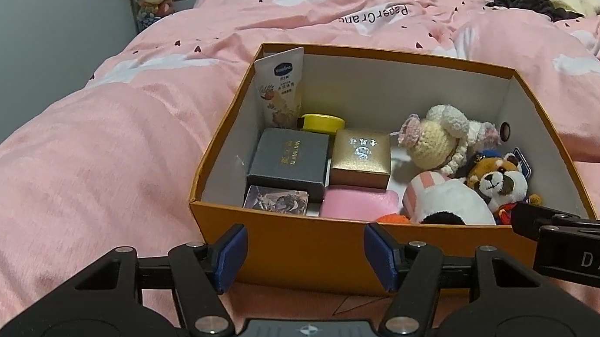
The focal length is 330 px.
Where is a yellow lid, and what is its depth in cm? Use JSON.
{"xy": [322, 122], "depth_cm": 35.3}
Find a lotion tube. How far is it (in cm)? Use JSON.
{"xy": [279, 93], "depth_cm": 34.2}
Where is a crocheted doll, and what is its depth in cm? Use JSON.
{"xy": [436, 141], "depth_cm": 30.9}
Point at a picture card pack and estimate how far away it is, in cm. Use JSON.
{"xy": [275, 200], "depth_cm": 29.8}
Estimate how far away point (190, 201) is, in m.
0.189
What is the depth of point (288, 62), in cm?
32.9
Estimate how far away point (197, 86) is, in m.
0.347
